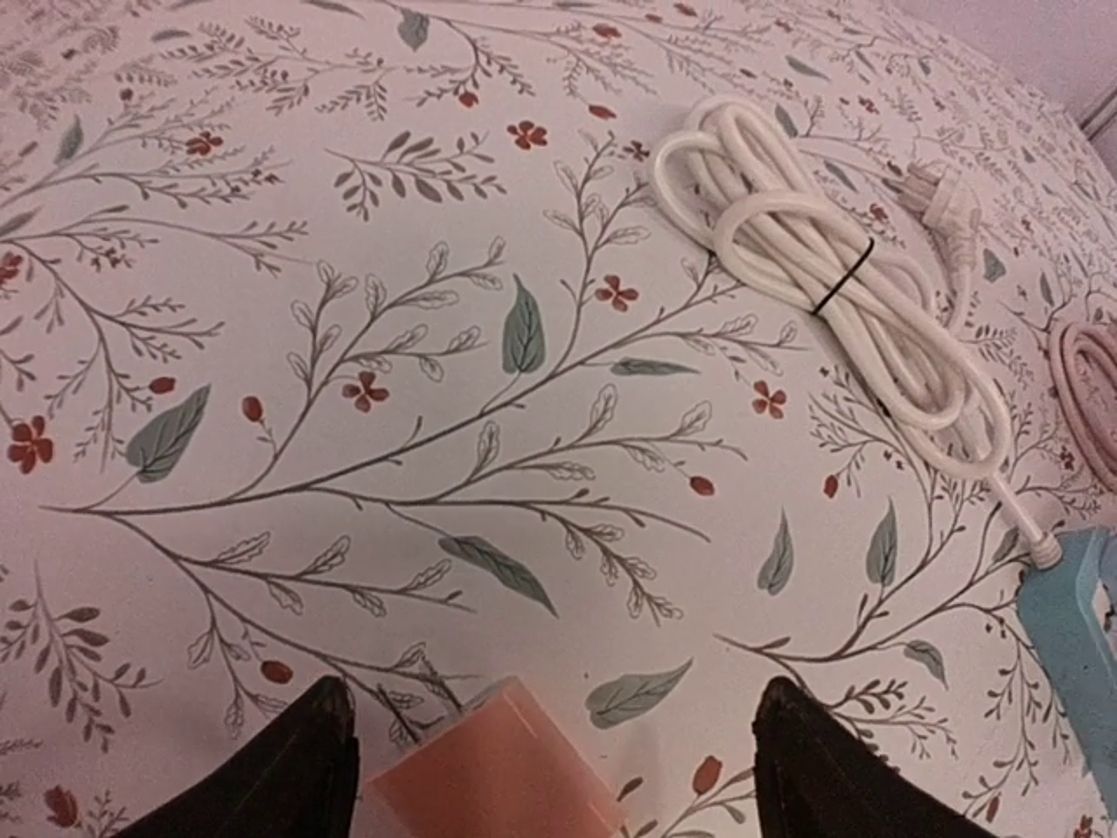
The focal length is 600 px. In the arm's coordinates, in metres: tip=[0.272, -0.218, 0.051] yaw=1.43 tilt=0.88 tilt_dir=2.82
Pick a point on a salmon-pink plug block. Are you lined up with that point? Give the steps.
Salmon-pink plug block: pixel (496, 767)
Spot straight below the gripper: (527, 707)
Offset right in the image ≈ -0.006 m
Offset up in the image ≈ -0.013 m
Image right, in the arm's axes = (cos(yaw), sin(yaw)) = (cos(1.43), sin(1.43)) = (0.140, 0.990)
Image up, in the arm's axes = (-sin(yaw), cos(yaw)) = (-0.990, 0.140)
Move = offset right * image right + offset up * image up = -0.006 * (0.140, 0.990) + (-0.013) * (-0.990, 0.140) = (0.012, -0.008) m
Goal = tip + move = (0.272, -0.218) + (0.012, -0.008) = (0.284, -0.226) m
Length of the move = sqrt(0.012^2 + (-0.008)^2) = 0.014 m
Lined up (within 0.02 m)? 0.014 < 0.02, so yes
